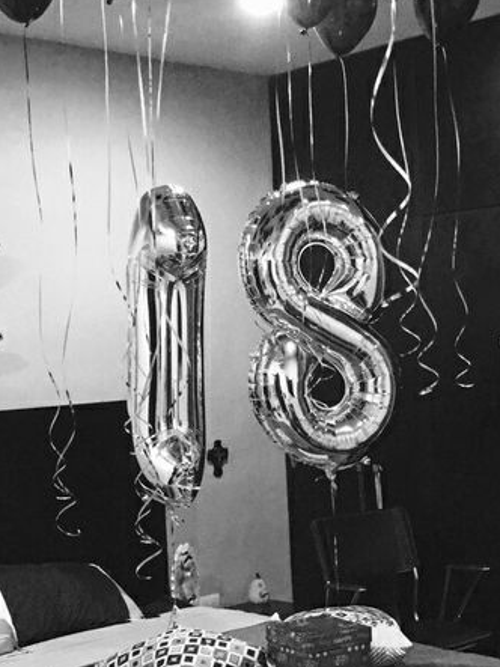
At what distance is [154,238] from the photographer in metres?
2.37

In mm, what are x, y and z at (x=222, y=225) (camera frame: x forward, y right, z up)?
(5389, -115, 448)

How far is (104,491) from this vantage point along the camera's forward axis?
15.4ft

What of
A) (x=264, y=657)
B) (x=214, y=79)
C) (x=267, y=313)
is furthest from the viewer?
(x=214, y=79)

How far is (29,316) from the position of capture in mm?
4685

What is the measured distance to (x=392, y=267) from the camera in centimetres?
510

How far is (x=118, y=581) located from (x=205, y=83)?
6.78ft

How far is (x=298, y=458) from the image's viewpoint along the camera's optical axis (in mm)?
2312

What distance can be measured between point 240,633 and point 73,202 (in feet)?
5.52

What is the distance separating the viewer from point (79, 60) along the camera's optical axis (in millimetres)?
4897

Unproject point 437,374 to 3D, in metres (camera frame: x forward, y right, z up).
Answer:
(4.96, 0.73, -0.16)

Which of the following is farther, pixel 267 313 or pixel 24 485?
pixel 24 485

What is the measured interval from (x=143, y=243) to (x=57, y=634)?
2.09 meters

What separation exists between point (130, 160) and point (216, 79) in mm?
771

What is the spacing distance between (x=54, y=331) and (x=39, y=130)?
0.73 meters

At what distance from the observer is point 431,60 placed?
16.6ft

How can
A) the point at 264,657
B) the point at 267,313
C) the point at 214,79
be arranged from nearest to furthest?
1. the point at 267,313
2. the point at 264,657
3. the point at 214,79

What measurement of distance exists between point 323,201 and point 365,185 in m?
3.06

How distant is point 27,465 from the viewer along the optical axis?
4.50 meters

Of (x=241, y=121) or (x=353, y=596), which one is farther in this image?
(x=241, y=121)

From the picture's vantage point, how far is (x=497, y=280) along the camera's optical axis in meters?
4.82

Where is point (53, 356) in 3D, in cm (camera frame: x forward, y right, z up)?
(477, -73, -9)
